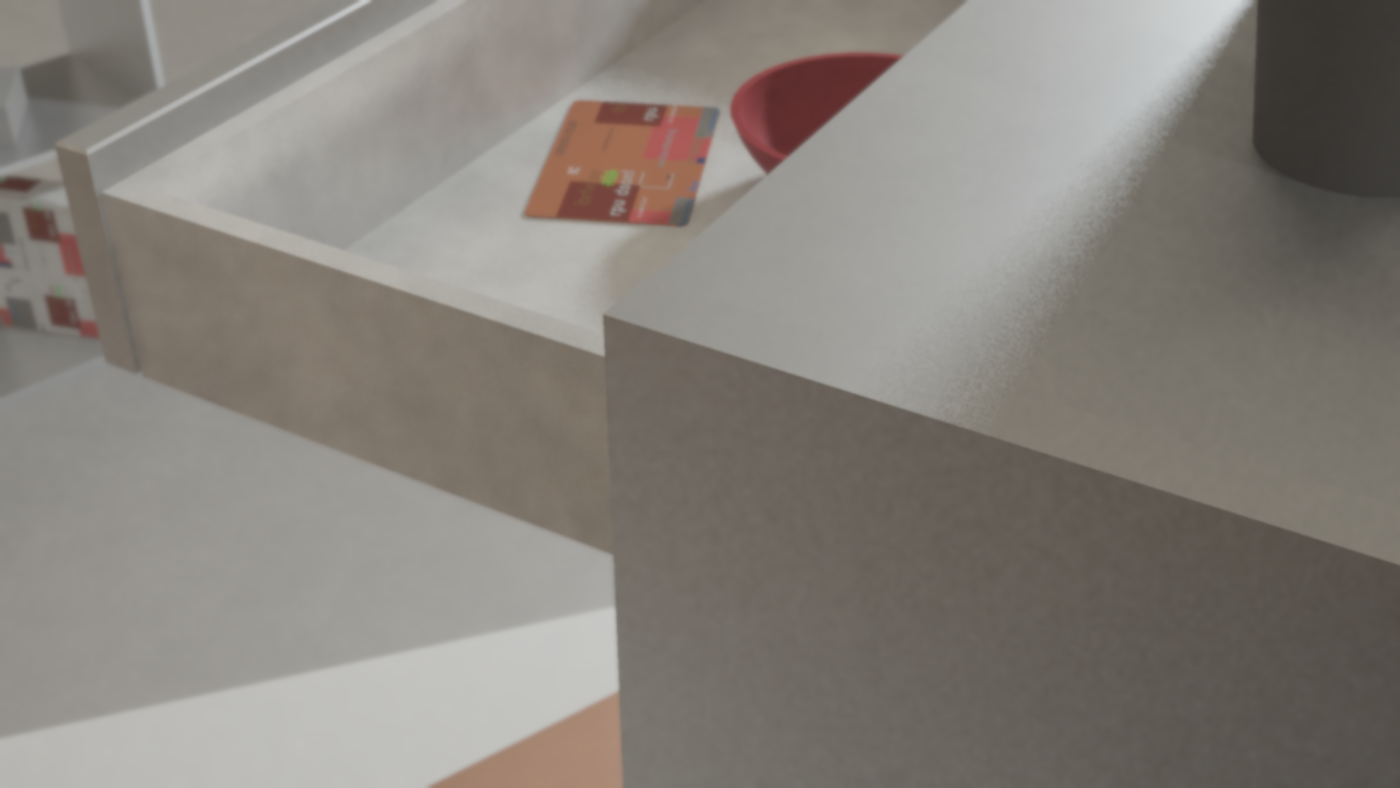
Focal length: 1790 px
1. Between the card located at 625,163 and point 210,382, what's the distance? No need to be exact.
about 17 cm
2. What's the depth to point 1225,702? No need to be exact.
about 34 cm
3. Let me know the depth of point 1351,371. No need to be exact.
about 35 cm
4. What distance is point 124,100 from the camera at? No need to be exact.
about 239 cm
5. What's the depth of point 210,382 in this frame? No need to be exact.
about 50 cm
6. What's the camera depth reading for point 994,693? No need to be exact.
about 37 cm
